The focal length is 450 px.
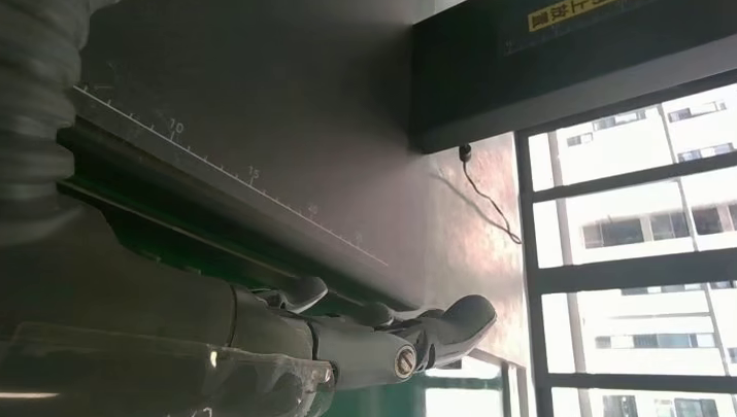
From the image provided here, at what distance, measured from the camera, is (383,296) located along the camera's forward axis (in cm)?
34.9

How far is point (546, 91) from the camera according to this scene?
323 mm

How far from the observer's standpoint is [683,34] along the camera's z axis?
0.277 m

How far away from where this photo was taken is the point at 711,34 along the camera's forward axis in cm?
26.9

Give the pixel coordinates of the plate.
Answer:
(282,81)

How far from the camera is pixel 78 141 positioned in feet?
0.603
